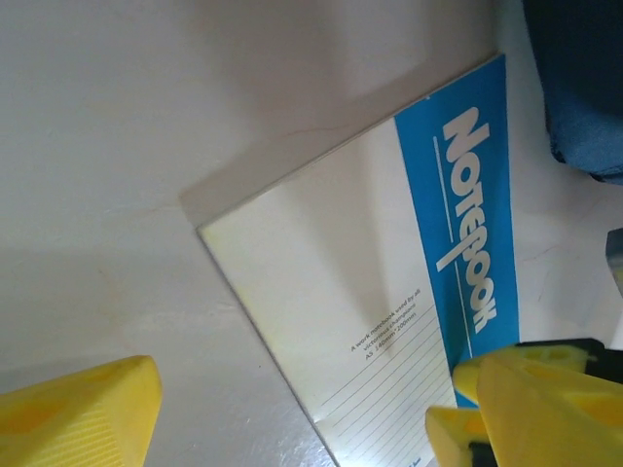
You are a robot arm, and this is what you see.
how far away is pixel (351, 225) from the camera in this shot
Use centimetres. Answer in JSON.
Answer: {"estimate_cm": 14.1}
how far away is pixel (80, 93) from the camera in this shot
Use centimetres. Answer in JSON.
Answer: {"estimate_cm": 8.6}
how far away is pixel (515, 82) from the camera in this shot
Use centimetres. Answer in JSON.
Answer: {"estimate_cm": 16.9}
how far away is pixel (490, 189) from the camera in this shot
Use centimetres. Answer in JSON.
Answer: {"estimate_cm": 18.2}
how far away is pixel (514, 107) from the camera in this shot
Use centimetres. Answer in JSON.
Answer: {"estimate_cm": 17.4}
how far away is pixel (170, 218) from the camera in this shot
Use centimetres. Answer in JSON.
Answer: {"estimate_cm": 10.5}
